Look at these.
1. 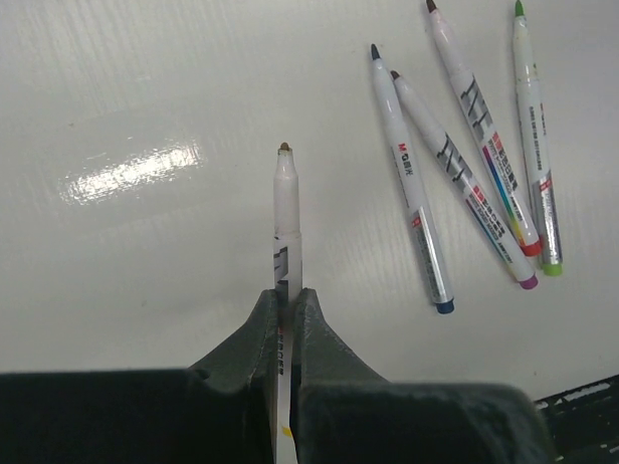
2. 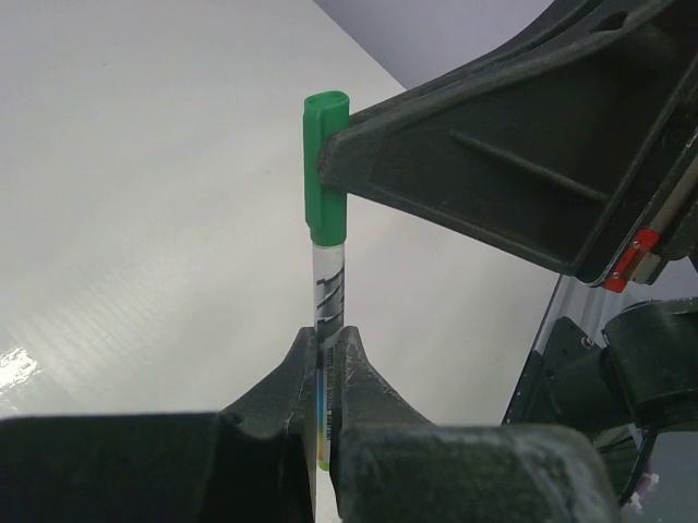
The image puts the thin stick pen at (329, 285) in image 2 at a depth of 13 cm.
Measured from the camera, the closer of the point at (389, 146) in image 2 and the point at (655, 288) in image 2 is the point at (389, 146) in image 2.
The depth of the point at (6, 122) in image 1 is 17 cm.
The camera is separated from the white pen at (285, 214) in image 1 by 13 cm.
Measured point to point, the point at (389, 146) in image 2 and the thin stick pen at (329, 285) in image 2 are 5 cm apart.
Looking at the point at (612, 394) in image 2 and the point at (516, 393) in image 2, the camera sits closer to the point at (612, 394) in image 2.
